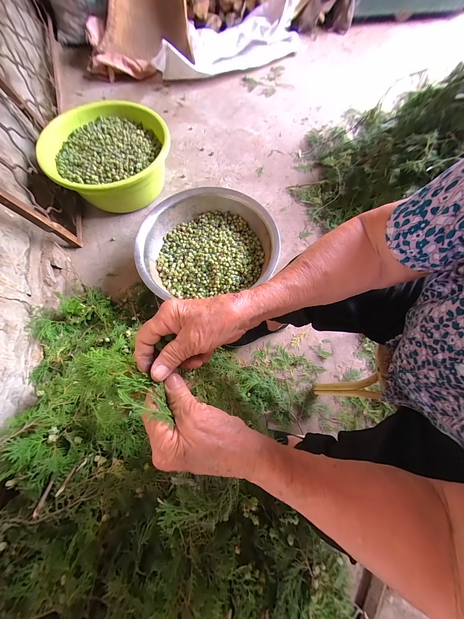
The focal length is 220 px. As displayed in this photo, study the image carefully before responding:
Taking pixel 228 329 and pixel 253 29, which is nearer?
pixel 228 329

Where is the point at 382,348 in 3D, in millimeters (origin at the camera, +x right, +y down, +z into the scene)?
(306, 79, 439)

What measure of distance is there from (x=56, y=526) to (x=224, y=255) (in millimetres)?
740

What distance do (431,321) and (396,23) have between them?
91.57 inches

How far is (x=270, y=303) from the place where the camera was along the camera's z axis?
0.733 ft

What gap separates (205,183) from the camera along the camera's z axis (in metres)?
0.95

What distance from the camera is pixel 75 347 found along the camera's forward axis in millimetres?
649

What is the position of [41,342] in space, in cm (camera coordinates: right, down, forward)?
(-56.6, 9.9, 64.4)

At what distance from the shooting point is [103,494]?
1.422 ft

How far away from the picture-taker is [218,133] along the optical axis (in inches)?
41.06

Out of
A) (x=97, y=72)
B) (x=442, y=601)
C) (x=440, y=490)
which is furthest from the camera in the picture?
(x=97, y=72)

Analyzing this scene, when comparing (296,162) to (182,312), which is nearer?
(182,312)

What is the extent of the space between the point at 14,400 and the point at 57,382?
129 mm

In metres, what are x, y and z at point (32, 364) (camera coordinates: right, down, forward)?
(-0.564, 0.155, 0.613)

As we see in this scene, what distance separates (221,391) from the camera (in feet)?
0.99

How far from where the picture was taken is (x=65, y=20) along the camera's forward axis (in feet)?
3.65

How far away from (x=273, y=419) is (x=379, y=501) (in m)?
0.49

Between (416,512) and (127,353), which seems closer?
(416,512)

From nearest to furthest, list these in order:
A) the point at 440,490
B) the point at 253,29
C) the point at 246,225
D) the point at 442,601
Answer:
the point at 442,601, the point at 440,490, the point at 246,225, the point at 253,29

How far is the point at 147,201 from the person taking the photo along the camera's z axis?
33.81 inches

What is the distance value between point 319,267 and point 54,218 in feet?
3.31

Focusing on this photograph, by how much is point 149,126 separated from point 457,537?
1223 millimetres

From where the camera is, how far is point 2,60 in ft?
2.51
